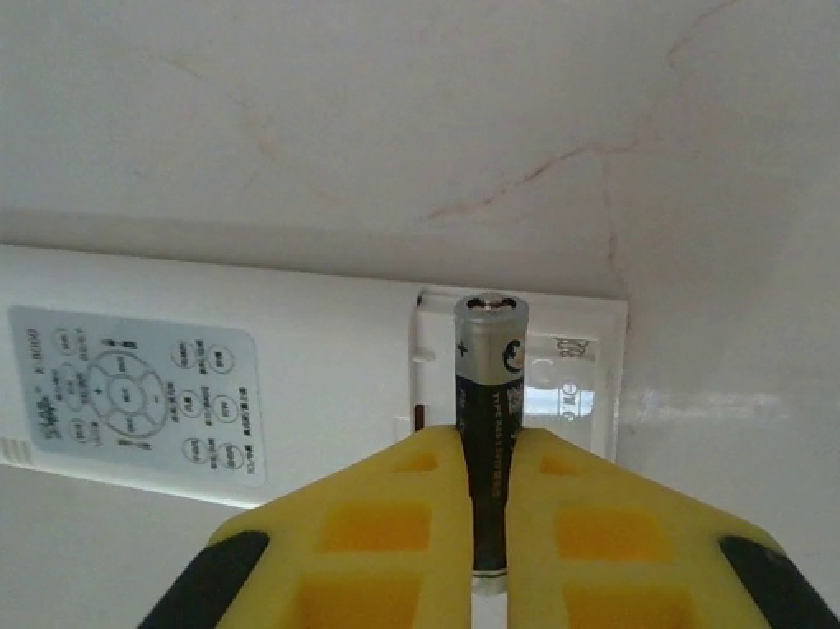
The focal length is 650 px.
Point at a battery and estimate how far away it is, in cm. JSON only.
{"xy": [490, 320], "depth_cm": 8.8}
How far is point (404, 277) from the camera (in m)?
0.134
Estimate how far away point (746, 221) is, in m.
0.116
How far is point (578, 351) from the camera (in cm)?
12.6
